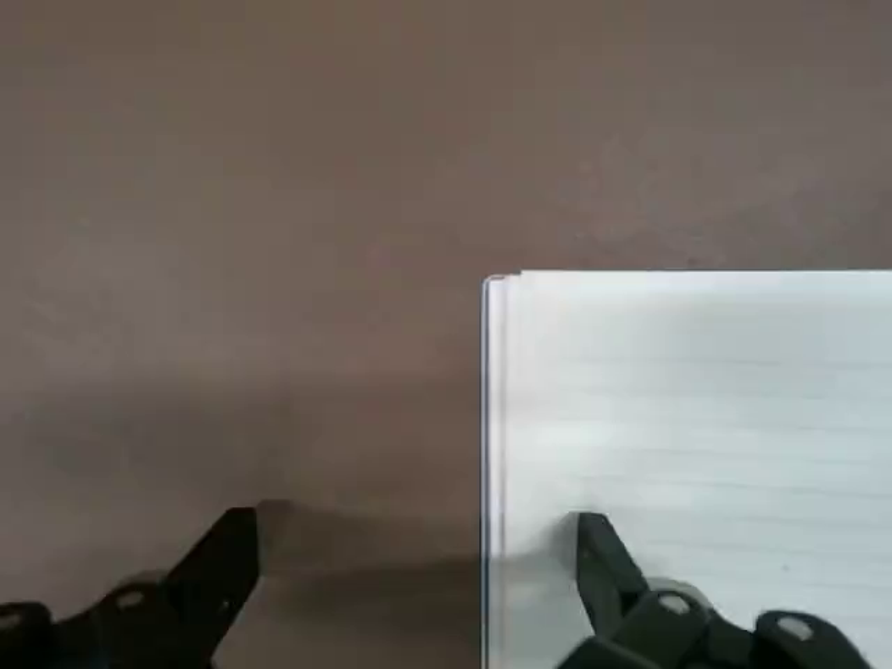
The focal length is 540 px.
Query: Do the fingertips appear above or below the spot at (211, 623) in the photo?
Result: The fingertips appear above the spot at (211, 623) in the photo.
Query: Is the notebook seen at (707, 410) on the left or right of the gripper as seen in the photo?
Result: Right, no doubt.
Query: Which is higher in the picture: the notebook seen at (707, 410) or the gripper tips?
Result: In the picture, the notebook seen at (707, 410) appears higher than the gripper tips.
